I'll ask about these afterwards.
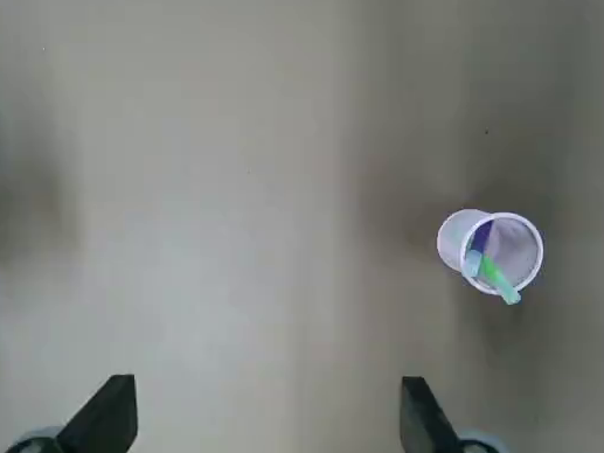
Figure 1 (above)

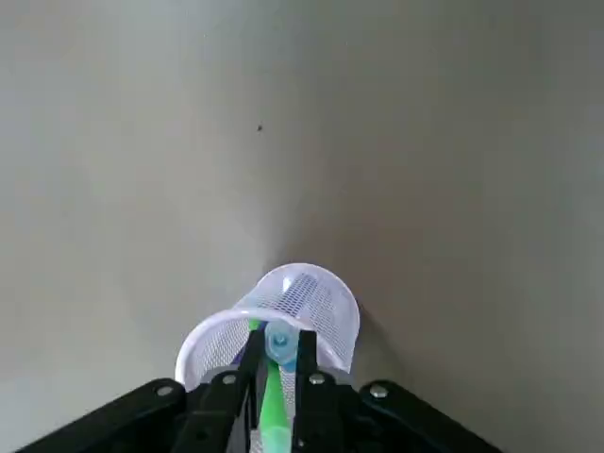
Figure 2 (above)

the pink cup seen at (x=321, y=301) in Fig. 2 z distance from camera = 8.2 inches
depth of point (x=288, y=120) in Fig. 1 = 22.1 inches
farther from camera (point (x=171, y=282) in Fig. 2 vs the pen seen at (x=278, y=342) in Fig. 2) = Point (x=171, y=282) in Fig. 2
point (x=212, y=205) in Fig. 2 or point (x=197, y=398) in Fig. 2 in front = Point (x=197, y=398) in Fig. 2
